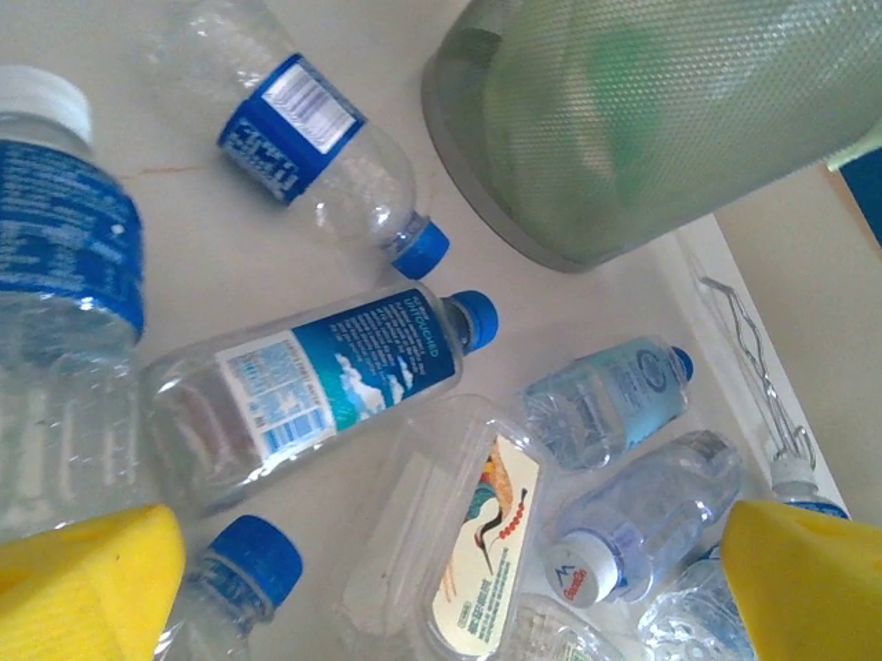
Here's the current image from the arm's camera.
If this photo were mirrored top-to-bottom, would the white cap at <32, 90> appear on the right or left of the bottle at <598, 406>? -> left
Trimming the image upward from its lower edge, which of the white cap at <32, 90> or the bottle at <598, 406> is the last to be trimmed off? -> the white cap
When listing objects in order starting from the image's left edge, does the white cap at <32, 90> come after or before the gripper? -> before
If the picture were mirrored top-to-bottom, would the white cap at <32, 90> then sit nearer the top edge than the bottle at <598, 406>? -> no
